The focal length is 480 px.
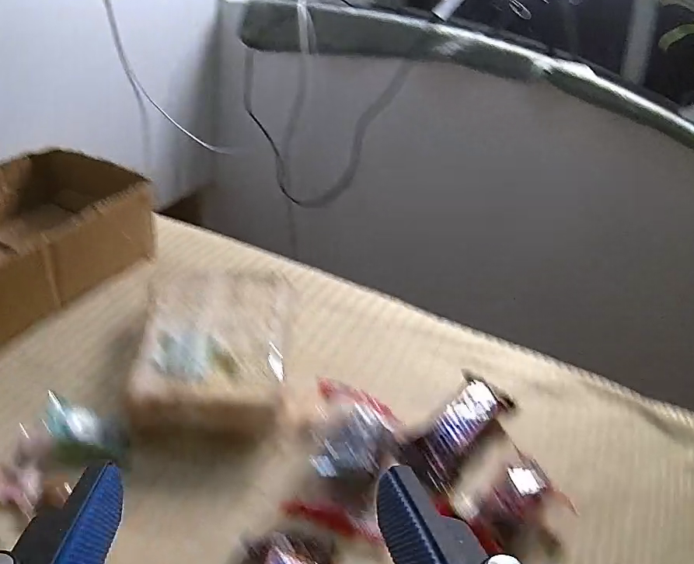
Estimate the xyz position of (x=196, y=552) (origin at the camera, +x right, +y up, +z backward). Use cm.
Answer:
(-6.3, -11.9, -17.9)

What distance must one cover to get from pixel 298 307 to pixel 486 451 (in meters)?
0.161

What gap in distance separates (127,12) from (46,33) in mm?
125

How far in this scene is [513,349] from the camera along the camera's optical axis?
0.338 metres

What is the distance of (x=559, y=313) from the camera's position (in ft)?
2.117

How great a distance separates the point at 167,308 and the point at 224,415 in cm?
8.1

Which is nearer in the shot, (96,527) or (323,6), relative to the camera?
(96,527)

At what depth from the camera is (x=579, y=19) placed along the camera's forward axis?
111.2 cm

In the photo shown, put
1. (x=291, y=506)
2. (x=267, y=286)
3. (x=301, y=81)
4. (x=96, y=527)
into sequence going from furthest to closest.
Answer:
(x=301, y=81), (x=267, y=286), (x=291, y=506), (x=96, y=527)

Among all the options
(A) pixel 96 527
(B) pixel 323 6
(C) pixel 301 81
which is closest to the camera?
(A) pixel 96 527

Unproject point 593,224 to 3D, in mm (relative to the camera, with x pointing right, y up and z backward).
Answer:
(329, 85, -574)

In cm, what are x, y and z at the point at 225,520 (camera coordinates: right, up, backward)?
(-5.3, -11.0, -19.7)

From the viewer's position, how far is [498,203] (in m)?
0.620

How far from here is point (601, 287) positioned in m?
0.603

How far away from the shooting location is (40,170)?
385 mm

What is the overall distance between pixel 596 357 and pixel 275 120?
1.941ft

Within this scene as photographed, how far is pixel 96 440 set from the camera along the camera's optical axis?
8.02 inches

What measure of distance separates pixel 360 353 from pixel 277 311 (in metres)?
0.070

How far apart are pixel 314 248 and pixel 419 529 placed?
69.6 centimetres

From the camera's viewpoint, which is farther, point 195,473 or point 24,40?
point 24,40

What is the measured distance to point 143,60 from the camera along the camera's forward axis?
0.555m

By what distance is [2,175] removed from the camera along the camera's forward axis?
35.3 centimetres

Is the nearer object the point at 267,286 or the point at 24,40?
the point at 267,286
